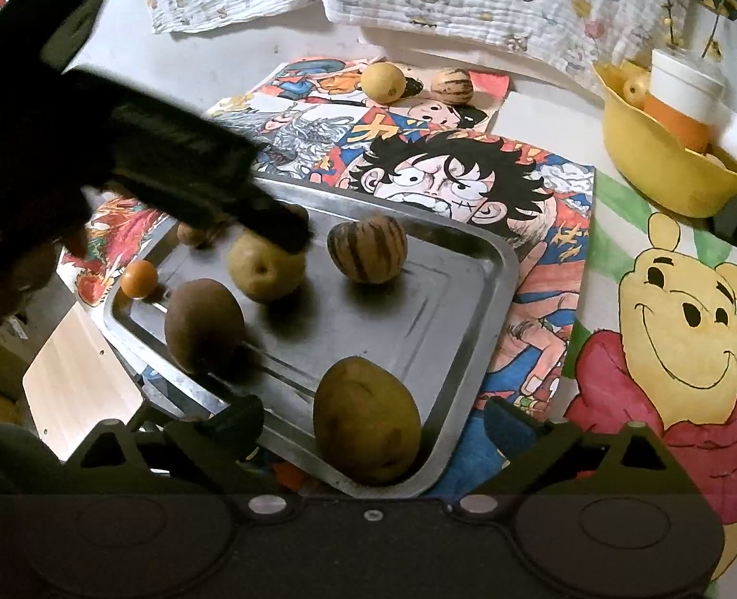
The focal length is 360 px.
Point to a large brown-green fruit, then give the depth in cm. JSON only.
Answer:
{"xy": [367, 420], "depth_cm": 12.8}

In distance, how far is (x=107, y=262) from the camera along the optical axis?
31.2cm

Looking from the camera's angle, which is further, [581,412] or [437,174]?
[437,174]

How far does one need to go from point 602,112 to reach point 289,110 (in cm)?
41.9

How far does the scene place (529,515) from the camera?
0.156 ft

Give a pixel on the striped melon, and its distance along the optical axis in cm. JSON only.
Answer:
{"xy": [367, 249], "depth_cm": 22.1}

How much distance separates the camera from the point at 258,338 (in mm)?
238

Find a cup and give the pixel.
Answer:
(683, 98)

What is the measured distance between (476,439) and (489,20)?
0.460 m

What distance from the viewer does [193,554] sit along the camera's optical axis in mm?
39

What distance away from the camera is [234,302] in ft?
0.704

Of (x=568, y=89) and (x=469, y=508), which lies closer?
(x=469, y=508)

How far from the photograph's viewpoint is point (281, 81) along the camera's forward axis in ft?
1.566

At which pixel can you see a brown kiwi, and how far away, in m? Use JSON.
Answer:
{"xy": [203, 324], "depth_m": 0.198}

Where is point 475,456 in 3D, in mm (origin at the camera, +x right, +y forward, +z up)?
(55, 166, -80)

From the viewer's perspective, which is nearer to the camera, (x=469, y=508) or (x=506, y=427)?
(x=469, y=508)

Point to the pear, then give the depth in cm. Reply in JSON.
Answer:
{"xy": [264, 273], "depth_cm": 21.8}

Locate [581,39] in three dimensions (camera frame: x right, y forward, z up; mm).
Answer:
(248, 285, 310)

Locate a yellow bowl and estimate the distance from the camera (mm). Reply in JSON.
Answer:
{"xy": [659, 151], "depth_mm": 218}

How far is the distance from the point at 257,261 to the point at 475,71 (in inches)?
16.70

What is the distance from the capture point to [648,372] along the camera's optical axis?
193 millimetres

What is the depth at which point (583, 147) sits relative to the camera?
0.333 m

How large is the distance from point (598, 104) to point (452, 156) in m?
0.255
